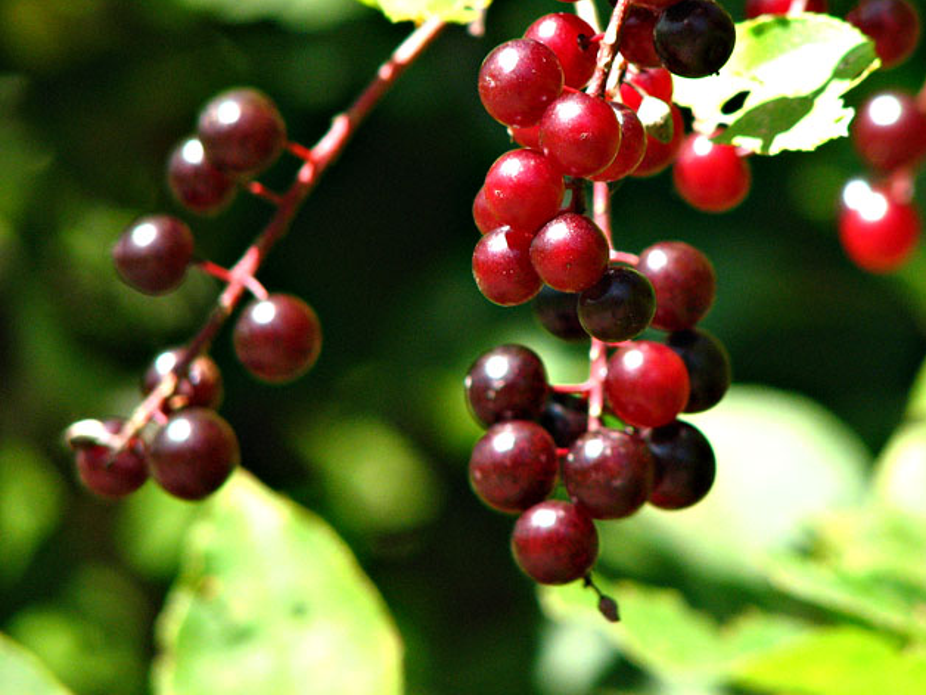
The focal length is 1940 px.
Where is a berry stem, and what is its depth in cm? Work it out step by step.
Location: (282, 219)
Opposite edges: (117, 452), (432, 18)
Size in pixels = √((432 - 117)² + (452 - 18)²) = 536 px
Actual size ≈ 5.3 cm
Depth = focal length · actual size / size in pixels = 1940 · 5.3 / 536 = 19.2 cm
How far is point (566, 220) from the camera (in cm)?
15.9
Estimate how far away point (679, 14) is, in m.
0.158
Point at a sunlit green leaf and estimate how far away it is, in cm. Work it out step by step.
Location: (783, 83)
Opposite edges: (695, 118), (872, 47)
Size in pixels = √((872 - 695)² + (118 - 47)²) = 191 px
Actual size ≈ 1.7 cm
Depth = focal length · actual size / size in pixels = 1940 · 1.7 / 191 = 17.3 cm
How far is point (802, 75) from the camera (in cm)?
17.5
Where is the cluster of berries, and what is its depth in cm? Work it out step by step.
Location: (185, 372)
Opposite edges: (164, 487), (249, 89)
Size in pixels = √((249 - 164)² + (487 - 89)²) = 407 px
Actual size ≈ 4.1 cm
Depth = focal length · actual size / size in pixels = 1940 · 4.1 / 407 = 19.5 cm
